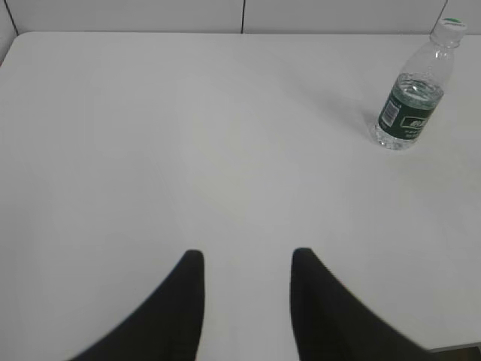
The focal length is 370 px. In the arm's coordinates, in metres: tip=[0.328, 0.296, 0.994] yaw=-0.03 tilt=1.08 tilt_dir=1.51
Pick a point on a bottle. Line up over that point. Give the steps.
Bottle: pixel (410, 98)
Where the gripper would land: below the image
Gap right in the image ~ 0.214 m
Gap up in the image ~ 0.315 m
Image right, in the arm's axes = (cos(yaw), sin(yaw)) = (cos(-0.03), sin(-0.03)) = (1.000, -0.030)
Image up, in the arm's axes = (-sin(yaw), cos(yaw)) = (0.030, 1.000)
Move = gap right * image right + gap up * image up = 0.214 * (1.000, -0.030) + 0.315 * (0.030, 1.000) = (0.223, 0.309) m
Target = tip + move = (0.328, 0.296) + (0.223, 0.309) = (0.551, 0.605) m
Distance to move = sqrt(0.223**2 + 0.309**2) = 0.381 m
Lined up to begin with (within 0.02 m)? 0.381 >= 0.02, so no
